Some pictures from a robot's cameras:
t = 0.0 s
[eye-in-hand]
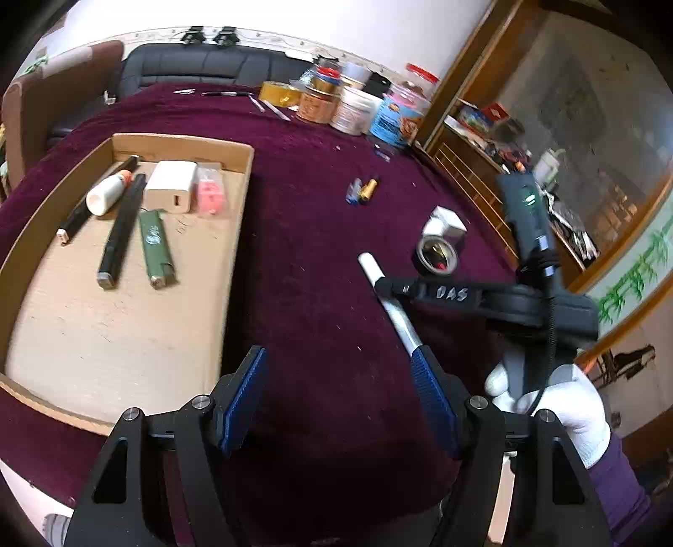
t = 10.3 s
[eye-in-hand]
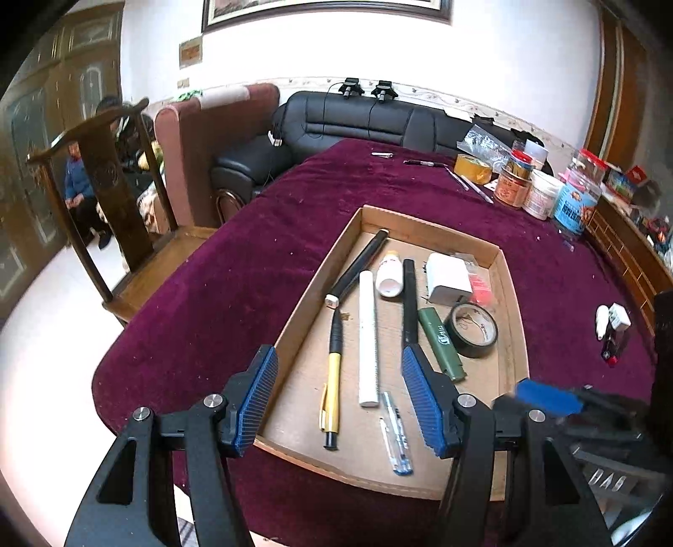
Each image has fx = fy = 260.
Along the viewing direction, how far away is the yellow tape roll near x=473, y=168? 0.549 meters
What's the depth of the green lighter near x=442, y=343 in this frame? 0.212 meters
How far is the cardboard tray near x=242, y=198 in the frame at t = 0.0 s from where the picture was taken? 0.201 meters
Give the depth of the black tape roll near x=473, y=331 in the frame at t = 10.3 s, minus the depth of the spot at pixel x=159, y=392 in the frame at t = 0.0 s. 0.121 meters
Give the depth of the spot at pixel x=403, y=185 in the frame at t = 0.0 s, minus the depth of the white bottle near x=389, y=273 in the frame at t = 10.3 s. 0.198 meters
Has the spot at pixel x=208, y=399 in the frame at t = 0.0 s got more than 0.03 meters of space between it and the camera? yep
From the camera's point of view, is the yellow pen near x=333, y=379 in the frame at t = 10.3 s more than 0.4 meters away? nope
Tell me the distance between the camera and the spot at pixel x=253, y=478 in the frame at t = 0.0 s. 0.112 meters
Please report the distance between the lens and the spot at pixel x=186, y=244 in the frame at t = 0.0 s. 0.189 meters
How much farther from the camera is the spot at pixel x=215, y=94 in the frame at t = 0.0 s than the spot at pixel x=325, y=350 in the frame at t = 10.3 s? 0.226 meters
